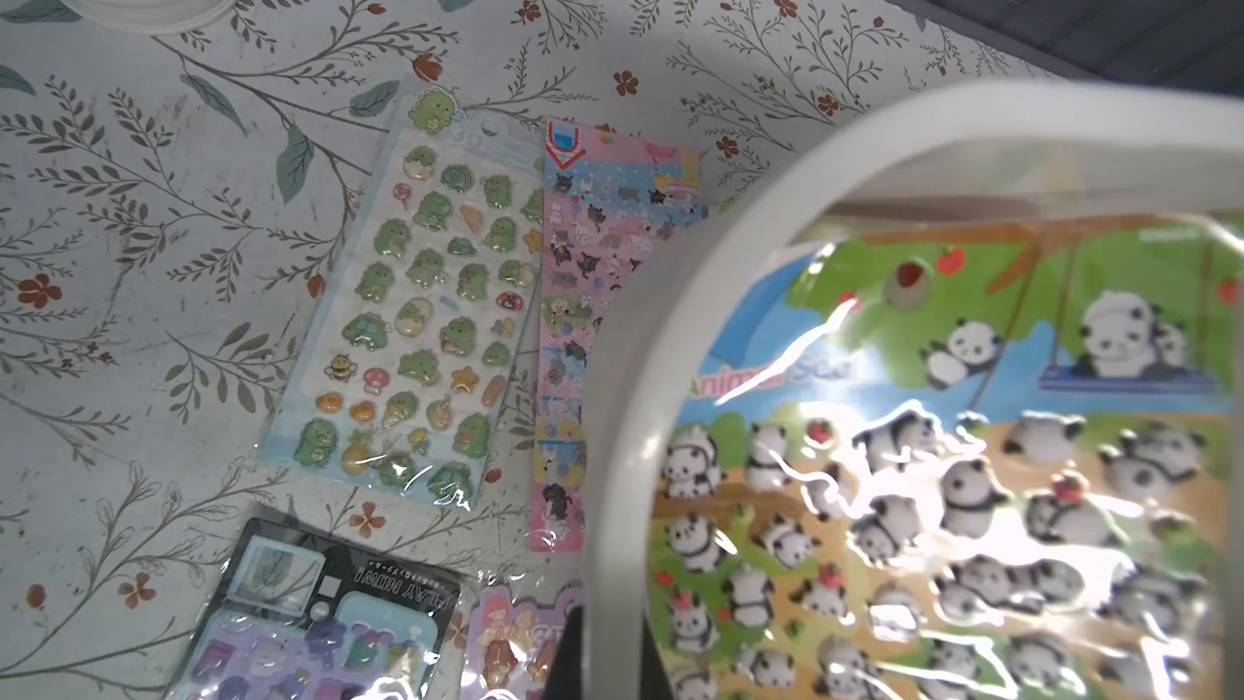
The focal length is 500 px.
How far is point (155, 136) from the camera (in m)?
0.24
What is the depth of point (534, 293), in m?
0.26
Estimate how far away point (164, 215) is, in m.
0.23
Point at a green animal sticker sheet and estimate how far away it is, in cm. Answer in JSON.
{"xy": [390, 405], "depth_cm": 23.3}
